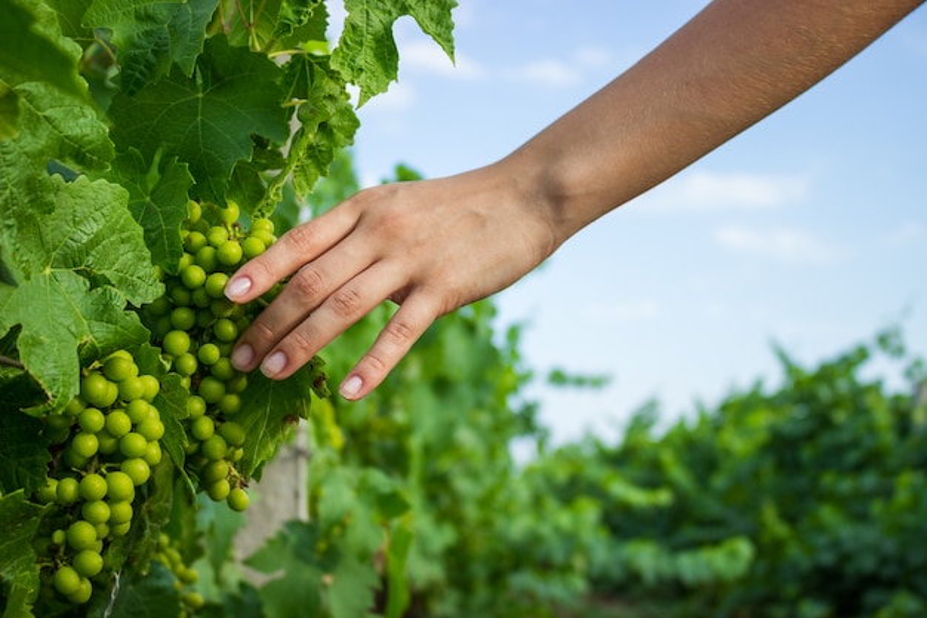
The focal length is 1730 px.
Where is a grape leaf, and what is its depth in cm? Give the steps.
Location: (206, 114)
Edge pixels: (116, 144), (280, 89)
Apparent span = sqrt((280 - 116)^2 + (144 - 89)^2) = 173 px
Physical span: about 9.6 cm
Depth = focal length * physical span / apparent span = 1730 * 9.6 / 173 = 96.0 cm
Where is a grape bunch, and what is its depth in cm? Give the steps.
Location: (211, 340)
Edge pixels: (208, 206), (213, 500)
Apparent span = sqrt((213 - 208)^2 + (500 - 206)^2) = 294 px
Physical span: about 15.8 cm
Depth = focal length * physical span / apparent span = 1730 * 15.8 / 294 = 93.0 cm
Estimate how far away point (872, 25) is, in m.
1.057
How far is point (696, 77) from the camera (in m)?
1.030
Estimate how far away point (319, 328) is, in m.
0.939
